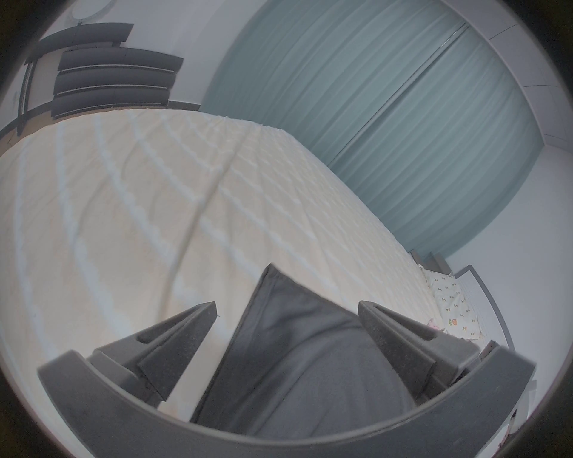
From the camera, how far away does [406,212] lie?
123.5cm

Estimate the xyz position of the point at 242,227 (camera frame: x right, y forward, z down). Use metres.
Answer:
(-0.063, 0.223, -0.003)

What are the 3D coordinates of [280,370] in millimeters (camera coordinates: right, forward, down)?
(-5, 121, 141)

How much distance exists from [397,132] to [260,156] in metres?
1.283

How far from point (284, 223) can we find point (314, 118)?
1341 millimetres

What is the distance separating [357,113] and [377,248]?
116.8cm

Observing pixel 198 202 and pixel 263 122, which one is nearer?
pixel 198 202

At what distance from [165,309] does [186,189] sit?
0.541 ft

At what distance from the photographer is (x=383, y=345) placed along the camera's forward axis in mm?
56

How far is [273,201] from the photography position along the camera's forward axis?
31.7 centimetres

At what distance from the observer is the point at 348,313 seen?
0.744 feet

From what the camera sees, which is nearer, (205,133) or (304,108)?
(205,133)

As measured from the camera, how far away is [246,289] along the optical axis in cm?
16.7

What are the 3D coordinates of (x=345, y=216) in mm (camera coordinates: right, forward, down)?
(223, 556, -47)

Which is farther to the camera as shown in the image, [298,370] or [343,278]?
[343,278]

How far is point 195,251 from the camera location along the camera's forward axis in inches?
6.13

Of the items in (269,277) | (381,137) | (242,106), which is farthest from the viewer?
(242,106)

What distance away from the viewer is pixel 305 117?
1205 millimetres

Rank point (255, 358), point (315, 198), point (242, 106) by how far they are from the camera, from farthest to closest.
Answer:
point (242, 106) → point (315, 198) → point (255, 358)

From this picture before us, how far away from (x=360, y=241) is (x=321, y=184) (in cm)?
28.6

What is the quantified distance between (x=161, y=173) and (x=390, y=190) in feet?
5.094

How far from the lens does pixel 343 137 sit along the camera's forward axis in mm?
1171

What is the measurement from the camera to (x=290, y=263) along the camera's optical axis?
9.24 inches
